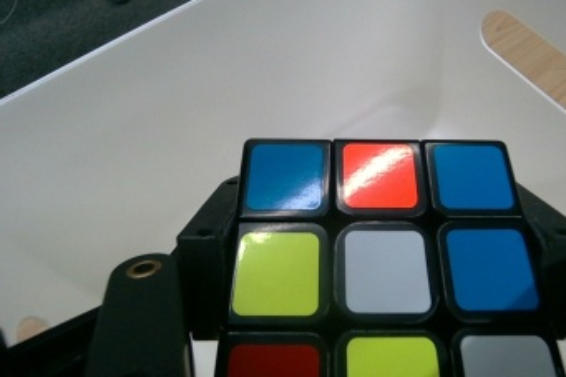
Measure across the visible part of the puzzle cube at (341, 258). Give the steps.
Real span ≈ 6.1 cm
Endpoints: (233, 258), (535, 258)
Apparent span = 535 - 233 = 302 px
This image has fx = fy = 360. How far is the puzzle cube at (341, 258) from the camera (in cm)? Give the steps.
Distance from the camera = focal length * real span / apparent span = 360 * 6.1 / 302 = 7.3 cm
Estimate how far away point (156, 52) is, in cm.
13.9
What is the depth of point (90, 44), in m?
1.148
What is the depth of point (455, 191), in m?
0.080
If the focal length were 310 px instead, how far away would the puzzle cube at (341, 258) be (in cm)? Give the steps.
Distance from the camera = focal length * real span / apparent span = 310 * 6.1 / 302 = 6.3 cm
